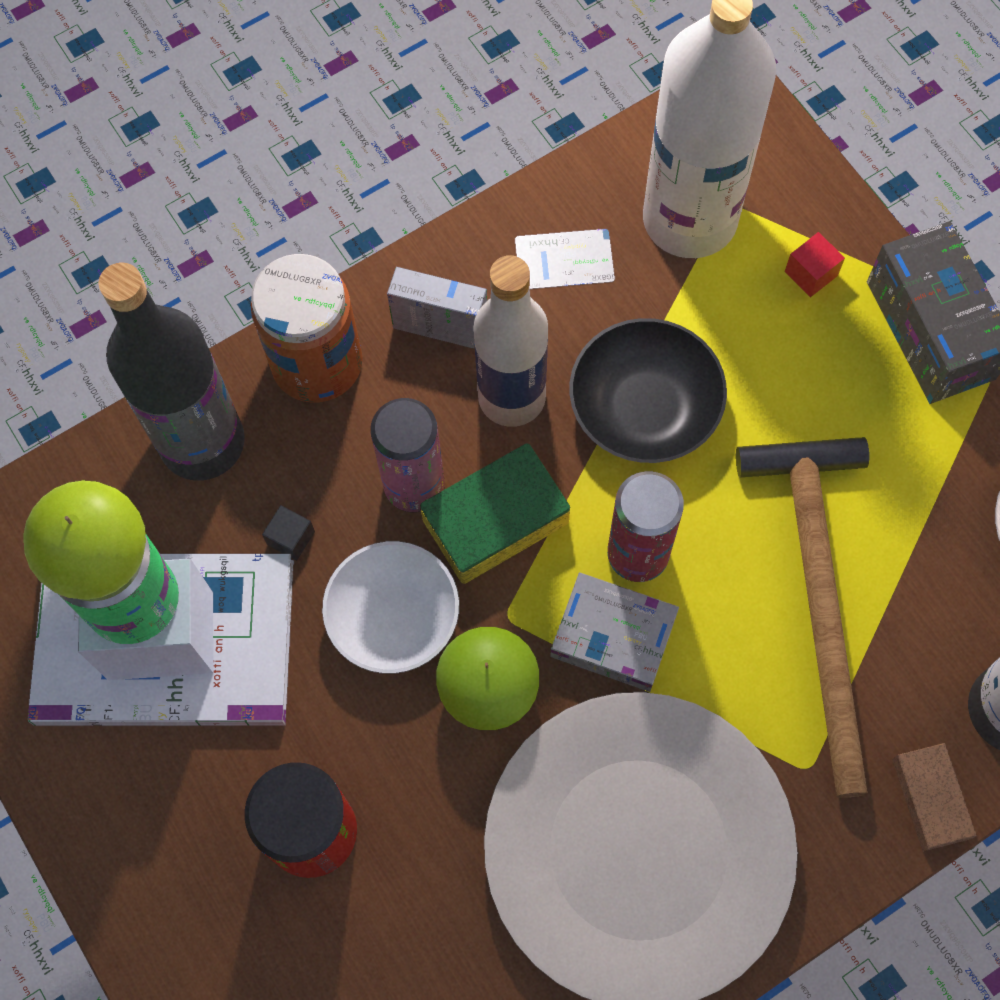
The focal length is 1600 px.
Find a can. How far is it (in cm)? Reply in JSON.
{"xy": [644, 526], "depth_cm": 123.1}
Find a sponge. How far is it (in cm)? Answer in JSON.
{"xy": [495, 513], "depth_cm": 133.6}
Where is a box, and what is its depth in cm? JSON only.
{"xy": [434, 306], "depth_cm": 137.0}
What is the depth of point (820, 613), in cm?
132.0
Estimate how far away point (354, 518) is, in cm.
137.8
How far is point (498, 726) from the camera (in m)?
1.272
